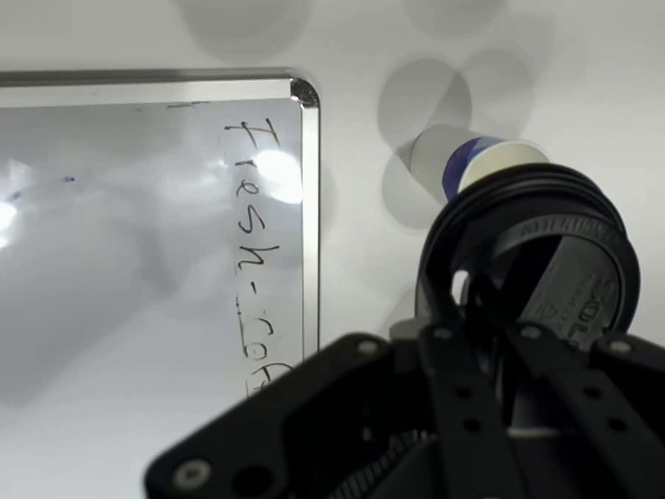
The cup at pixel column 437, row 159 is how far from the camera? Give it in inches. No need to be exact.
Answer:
14
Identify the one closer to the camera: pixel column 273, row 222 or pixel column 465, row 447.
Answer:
pixel column 465, row 447
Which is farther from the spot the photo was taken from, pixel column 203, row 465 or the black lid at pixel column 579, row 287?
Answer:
black lid at pixel column 579, row 287
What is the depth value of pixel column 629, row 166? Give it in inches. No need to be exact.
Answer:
19
